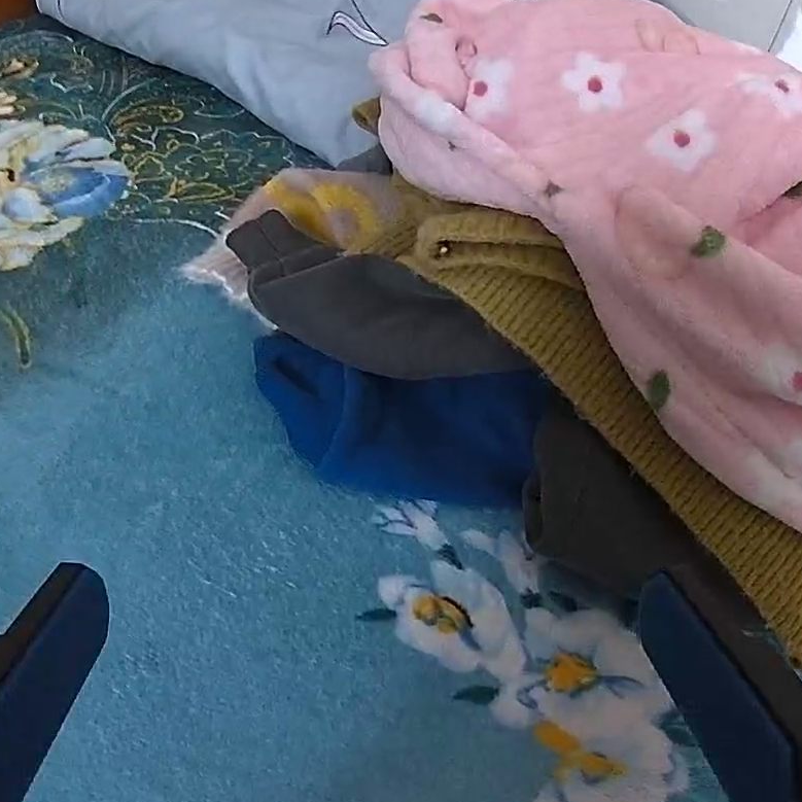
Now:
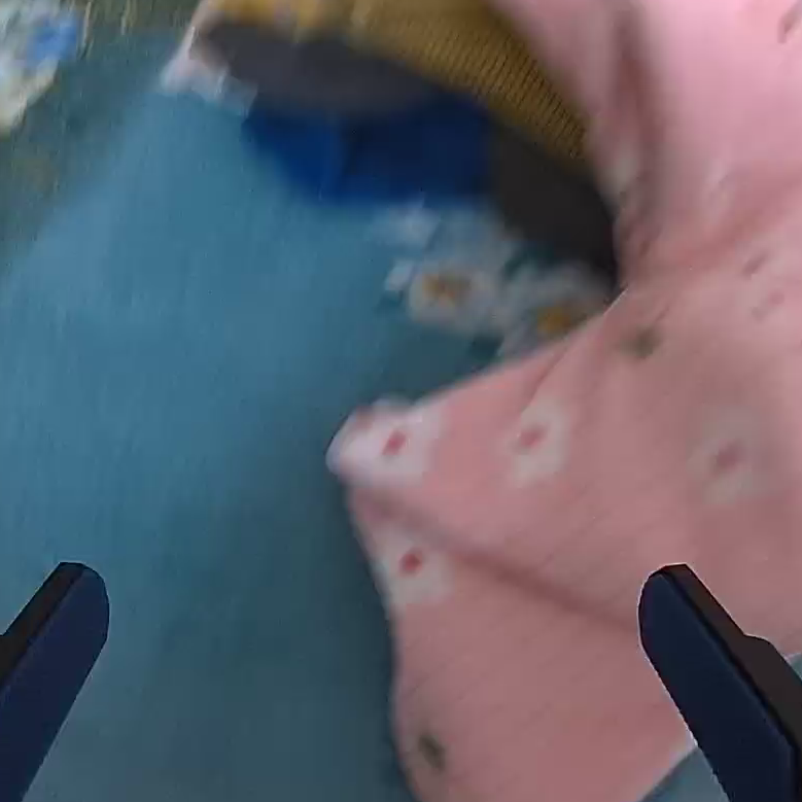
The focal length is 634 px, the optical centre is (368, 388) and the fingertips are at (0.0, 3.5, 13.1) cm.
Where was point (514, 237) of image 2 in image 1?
[534, 570]
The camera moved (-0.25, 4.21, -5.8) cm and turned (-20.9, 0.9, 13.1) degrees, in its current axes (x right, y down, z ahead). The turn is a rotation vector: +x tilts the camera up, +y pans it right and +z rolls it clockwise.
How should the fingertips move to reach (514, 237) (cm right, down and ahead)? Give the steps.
Match in image 1: (534, 570)
Lens distortion: too large to triangulate
Estimated depth ≈ 35.3 cm
Right of the camera ≈ 8.4 cm
Down from the camera ≈ -8.7 cm
Offset = (right, down, depth) - fingertips = (8.4, -8.7, 35.3) - (0.0, 3.5, 13.1) = (8.4, -12.2, 22.2) cm
Between the fingers? no
